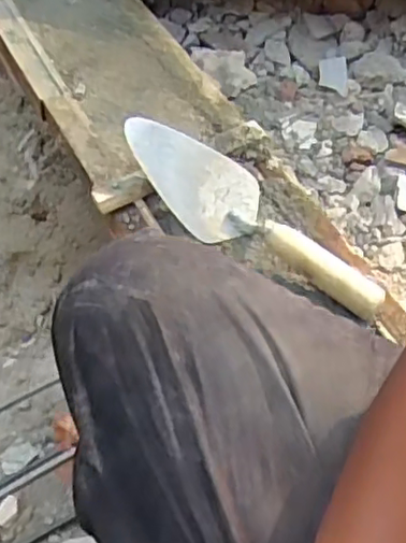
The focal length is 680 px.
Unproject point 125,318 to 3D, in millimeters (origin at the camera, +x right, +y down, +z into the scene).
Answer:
(-46, 28, 416)

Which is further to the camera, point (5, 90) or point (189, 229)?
point (5, 90)

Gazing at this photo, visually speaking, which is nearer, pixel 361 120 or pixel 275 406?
pixel 275 406

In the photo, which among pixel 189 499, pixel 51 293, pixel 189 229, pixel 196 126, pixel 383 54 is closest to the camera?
pixel 189 499

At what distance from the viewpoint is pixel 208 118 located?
2.703ft

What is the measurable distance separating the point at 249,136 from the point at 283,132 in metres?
0.262

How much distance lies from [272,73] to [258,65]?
1.03 inches

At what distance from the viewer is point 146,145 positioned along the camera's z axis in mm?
727

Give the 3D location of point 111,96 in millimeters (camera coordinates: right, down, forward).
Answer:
(-113, -217, 842)

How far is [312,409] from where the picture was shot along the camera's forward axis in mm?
413

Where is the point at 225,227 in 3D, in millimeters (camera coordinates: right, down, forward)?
(24, -47, 721)

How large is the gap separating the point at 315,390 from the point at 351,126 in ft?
2.215

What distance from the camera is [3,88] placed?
116.1cm

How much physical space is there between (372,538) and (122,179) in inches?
19.18

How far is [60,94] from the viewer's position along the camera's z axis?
0.838m

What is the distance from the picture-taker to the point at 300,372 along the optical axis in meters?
0.418

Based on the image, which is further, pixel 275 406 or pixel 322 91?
pixel 322 91

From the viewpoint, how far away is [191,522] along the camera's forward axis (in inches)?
15.94

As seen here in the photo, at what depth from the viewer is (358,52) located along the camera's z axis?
1068 millimetres

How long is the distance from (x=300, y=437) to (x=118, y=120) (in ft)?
1.678

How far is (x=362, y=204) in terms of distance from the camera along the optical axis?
0.943 m

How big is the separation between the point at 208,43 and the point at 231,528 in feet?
2.856

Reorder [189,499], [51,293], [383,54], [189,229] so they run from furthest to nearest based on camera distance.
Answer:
1. [383,54]
2. [51,293]
3. [189,229]
4. [189,499]
